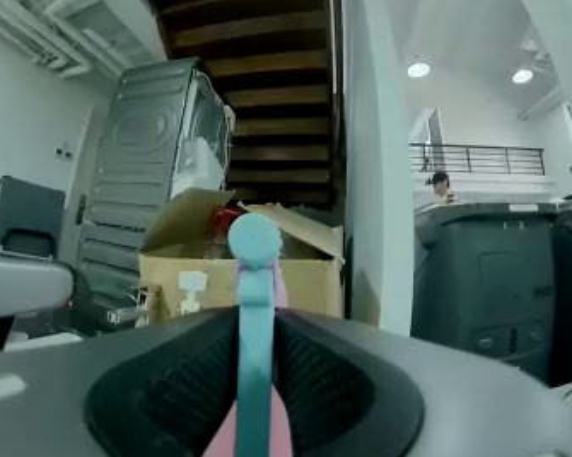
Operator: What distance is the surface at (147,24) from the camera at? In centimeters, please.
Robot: 136.4 cm.
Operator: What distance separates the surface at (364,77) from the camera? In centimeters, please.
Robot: 105.9 cm.
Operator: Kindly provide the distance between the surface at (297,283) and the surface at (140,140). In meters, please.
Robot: 0.948 m.
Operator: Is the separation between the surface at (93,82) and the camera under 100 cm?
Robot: No.
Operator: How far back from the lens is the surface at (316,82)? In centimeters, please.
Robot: 175.3 cm.
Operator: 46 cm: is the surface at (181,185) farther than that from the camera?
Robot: Yes.
